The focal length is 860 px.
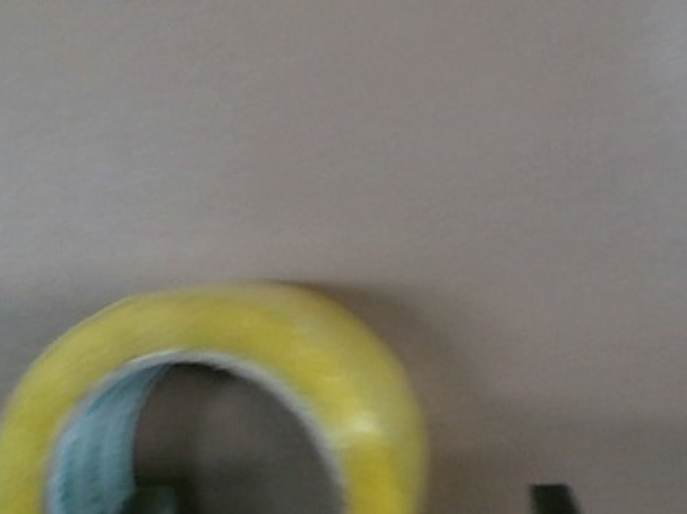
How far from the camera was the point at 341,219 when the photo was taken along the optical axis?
0.799 feet

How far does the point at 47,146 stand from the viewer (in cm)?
26.1

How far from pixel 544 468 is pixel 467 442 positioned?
0.022 m

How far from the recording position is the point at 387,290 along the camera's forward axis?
0.792 ft

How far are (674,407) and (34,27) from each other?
215 millimetres

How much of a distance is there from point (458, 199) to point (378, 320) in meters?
0.041

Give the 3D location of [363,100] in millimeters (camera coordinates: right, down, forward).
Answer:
(6, -45, 241)

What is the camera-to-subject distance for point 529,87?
23.2cm

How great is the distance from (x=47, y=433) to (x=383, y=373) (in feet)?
0.266

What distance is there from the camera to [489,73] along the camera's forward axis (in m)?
0.234

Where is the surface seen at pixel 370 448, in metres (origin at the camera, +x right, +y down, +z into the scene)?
(0.006, 0.042, 0.192)

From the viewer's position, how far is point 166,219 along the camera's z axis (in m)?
0.254

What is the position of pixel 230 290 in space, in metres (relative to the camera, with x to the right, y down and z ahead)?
(-0.028, 0.008, 0.223)

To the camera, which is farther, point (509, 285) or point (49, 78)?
point (49, 78)

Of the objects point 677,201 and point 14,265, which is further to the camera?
point 14,265

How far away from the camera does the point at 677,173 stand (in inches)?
8.88

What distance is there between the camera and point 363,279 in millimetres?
243

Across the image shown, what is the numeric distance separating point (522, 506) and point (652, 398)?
0.046m

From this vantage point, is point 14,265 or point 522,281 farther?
point 14,265

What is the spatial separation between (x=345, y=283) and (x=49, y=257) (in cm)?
9.0

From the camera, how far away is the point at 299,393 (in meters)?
0.195
